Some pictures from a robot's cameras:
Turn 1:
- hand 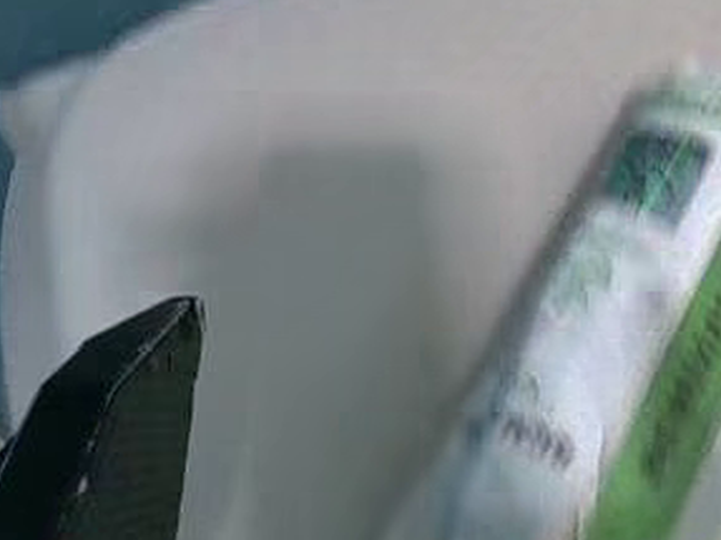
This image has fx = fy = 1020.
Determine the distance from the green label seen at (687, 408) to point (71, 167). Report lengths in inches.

6 inches

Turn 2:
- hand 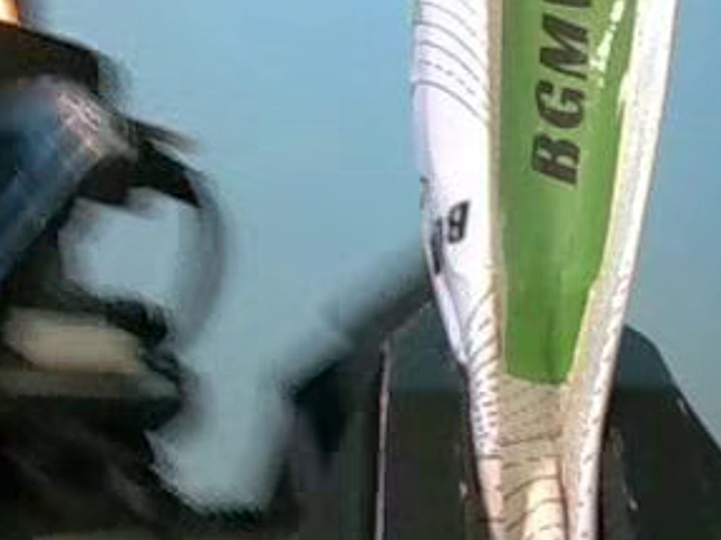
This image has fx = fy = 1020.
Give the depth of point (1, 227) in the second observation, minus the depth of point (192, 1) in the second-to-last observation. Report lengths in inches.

-5 inches

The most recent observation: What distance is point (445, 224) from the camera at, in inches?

3 inches

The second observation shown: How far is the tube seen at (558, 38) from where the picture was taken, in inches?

3 inches

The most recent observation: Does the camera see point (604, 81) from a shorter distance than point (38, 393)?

Yes

